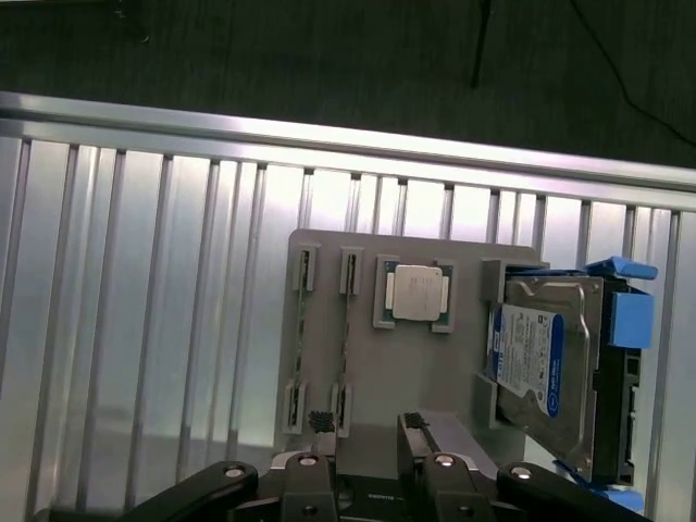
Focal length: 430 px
Between the ram located at (345, 347) and the tray located at (414, 370), how far is it? Tell me briefly. -> I get 2.4 in.
Between the processor located at (414, 291) and the hard drive located at (538, 358), how far is it? Tell me briefly. -> I get 4.3 in.
Between pixel (497, 200) and pixel (596, 235), how far is it? Tell me briefly. -> I get 3.6 in.
Between pixel (67, 444) and pixel (610, 56), how far is it? Tell me briefly. -> I get 61.7 in.
Between pixel (651, 257) and pixel (284, 29), how far is it? Tell me briefly. -> I get 45.9 in.
I'm trying to tell which is farther from the camera, the tray located at (414, 370) or the hard drive located at (538, 358). Tell me briefly. -> The tray is further away.
closest to cam between the ram located at (345, 347) and pixel (284, 29)? Tell me briefly. -> The ram located at (345, 347) is the nearer one.
Which one is closer to the lens, pixel (610, 56) or the processor located at (414, 291), in this image? Tell me briefly. -> That would be the processor located at (414, 291).
